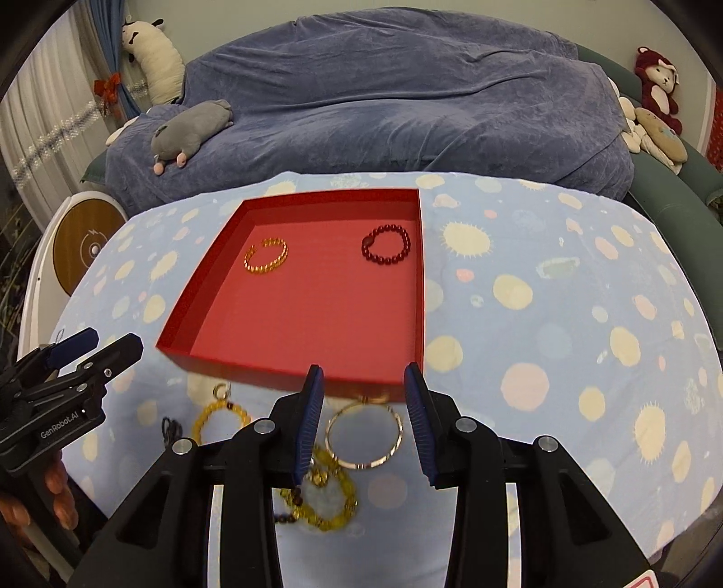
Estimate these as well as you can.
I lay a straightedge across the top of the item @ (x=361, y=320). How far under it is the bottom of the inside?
45 mm.

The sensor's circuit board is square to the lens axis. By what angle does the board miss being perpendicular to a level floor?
51 degrees.

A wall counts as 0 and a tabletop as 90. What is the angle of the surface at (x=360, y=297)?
89 degrees.

